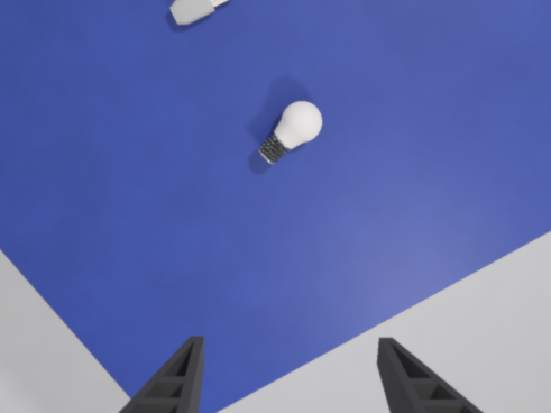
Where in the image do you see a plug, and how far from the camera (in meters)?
[200, 2], 0.386 meters

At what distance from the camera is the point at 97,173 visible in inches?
17.03

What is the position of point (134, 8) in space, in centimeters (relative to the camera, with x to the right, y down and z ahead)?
(-9.5, -13.2, 39.7)

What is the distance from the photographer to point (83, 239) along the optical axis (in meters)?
0.449

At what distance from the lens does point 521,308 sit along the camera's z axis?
1.341 metres

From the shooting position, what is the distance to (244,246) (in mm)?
456

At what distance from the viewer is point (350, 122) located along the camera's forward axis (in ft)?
1.406

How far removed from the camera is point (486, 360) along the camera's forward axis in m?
1.383

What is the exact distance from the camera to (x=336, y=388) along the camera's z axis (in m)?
1.393

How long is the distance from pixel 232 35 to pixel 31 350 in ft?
3.779

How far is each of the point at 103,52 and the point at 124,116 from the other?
0.045 meters

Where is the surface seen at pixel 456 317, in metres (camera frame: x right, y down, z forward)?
(0.408, 0.250, 1.342)

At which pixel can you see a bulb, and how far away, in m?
[292, 130], 0.402 m

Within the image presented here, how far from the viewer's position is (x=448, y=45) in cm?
41.4

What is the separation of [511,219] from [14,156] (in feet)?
1.229

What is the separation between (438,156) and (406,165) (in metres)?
0.024
